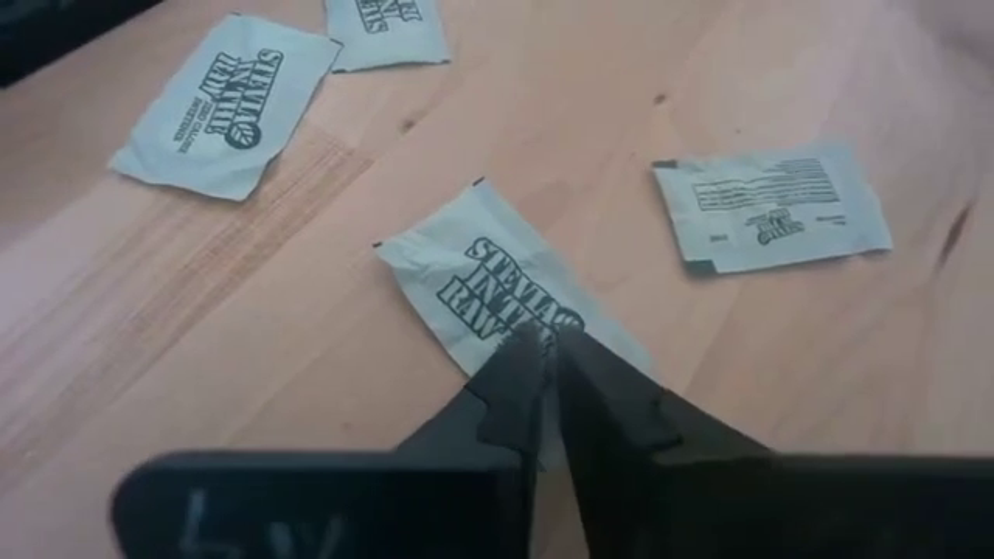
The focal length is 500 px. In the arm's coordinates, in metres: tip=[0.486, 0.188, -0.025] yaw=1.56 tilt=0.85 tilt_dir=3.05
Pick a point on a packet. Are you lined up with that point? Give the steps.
Packet: pixel (482, 288)
Going straight down, the gripper lands at: (546, 364)
Gap right in the image ≈ -0.015 m
Gap up in the image ≈ 0.005 m
Image right, in the arm's axes = (cos(yaw), sin(yaw)) = (cos(1.56), sin(1.56)) = (0.011, 1.000)
Image up, in the arm's axes = (-sin(yaw), cos(yaw)) = (-1.000, 0.011)
Move = gap right · image right + gap up · image up = -0.015 · (0.011, 1.000) + 0.005 · (-1.000, 0.011) = (-0.005, -0.015) m
New position = tip + move = (0.486, 0.188) + (-0.005, -0.015) = (0.481, 0.173) m
Distance to move = √((-0.005)² + (-0.015)²) = 0.016 m
Lined up (within 0.02 m)? 0.016 < 0.02, so yes
